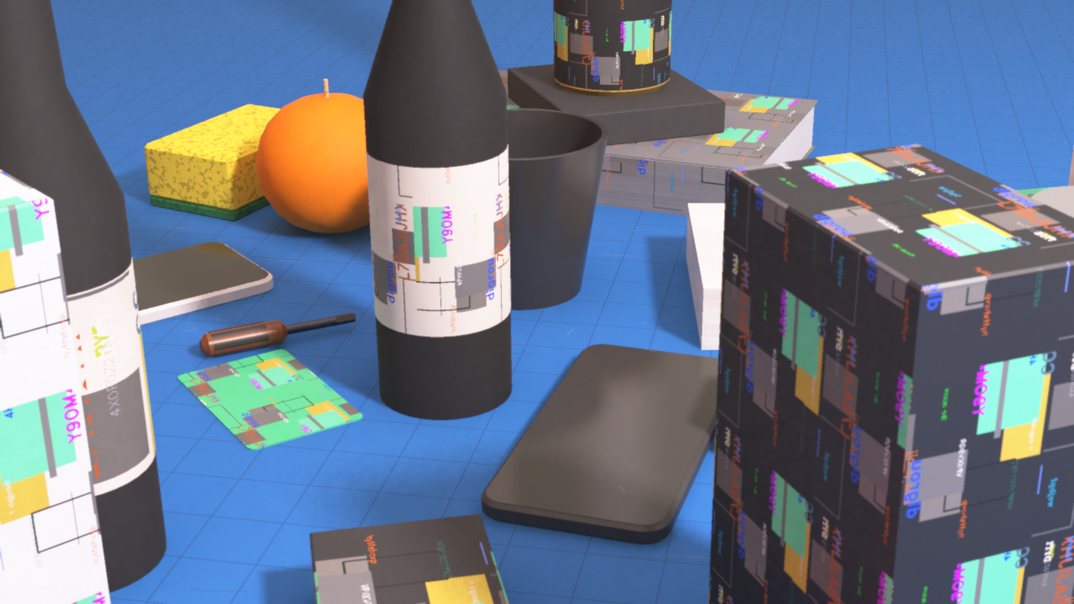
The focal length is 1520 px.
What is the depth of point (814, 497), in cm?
41.6
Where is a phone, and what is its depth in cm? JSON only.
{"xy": [612, 446], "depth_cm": 62.2}
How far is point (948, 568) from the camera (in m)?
0.39
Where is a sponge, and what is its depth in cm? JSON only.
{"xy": [211, 165], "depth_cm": 89.0}
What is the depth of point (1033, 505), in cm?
39.3
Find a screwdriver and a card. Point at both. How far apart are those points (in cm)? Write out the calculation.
Screwdriver: at (261, 335), depth ≈ 72.7 cm
Card: at (268, 399), depth ≈ 68.1 cm
Gap in the image plane ≈ 3.0 cm
Depth gap = 72.7 − 68.1 = 4.6 cm
Distance = √(gap in the image plane² + depth gap²) = √(3.0² + 4.6²) = 5.5 cm
